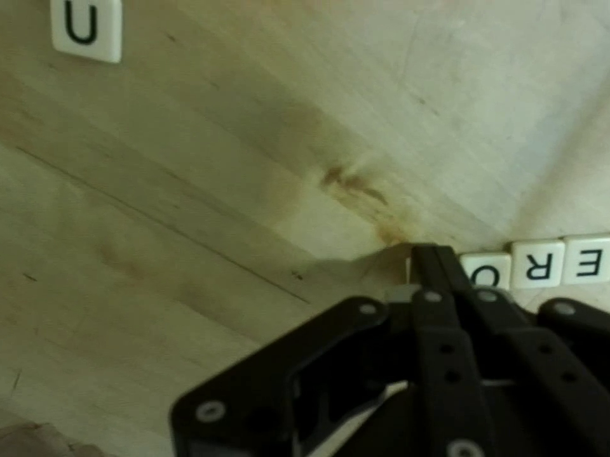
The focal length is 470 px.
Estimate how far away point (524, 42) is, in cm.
14.3
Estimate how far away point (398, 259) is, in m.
0.175
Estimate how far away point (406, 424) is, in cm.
8.4
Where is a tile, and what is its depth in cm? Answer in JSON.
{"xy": [86, 19], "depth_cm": 13.6}
